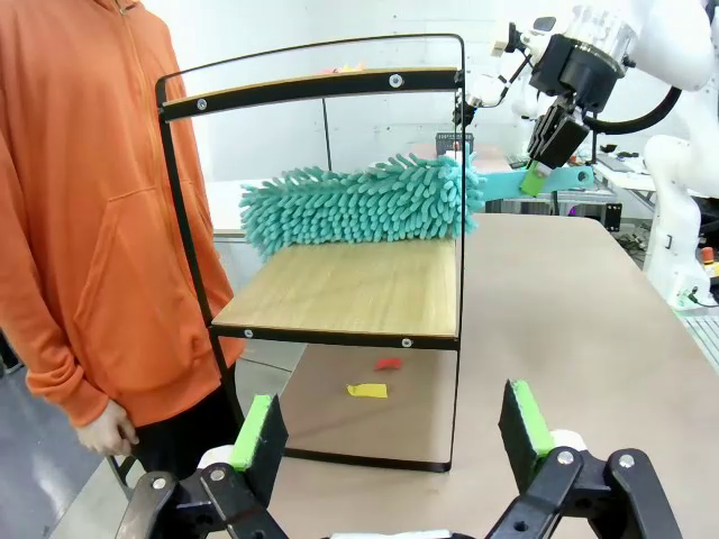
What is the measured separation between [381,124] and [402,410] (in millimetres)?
3385

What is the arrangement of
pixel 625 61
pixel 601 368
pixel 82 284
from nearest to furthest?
1. pixel 625 61
2. pixel 82 284
3. pixel 601 368

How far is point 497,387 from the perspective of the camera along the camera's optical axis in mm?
453

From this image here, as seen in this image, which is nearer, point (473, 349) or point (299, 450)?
point (299, 450)

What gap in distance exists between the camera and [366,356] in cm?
53.3

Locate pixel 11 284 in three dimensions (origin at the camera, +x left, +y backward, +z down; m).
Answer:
(0.369, -0.316, 0.009)

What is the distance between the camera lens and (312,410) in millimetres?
450

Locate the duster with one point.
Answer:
[360, 204]

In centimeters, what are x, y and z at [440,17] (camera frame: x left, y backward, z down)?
(-66.2, -282.9, -212.7)

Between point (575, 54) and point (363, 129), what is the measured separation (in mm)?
3354

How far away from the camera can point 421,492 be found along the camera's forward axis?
33.7 cm

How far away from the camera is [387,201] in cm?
45.1

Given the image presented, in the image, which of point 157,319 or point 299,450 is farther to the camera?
point 157,319

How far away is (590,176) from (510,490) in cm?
35.1

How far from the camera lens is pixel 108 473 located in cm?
120.0

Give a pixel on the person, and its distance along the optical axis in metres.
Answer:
(91, 202), 0.387 metres

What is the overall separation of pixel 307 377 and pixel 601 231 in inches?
31.55

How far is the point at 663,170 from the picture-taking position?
721mm

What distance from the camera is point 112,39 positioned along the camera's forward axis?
39.6 centimetres
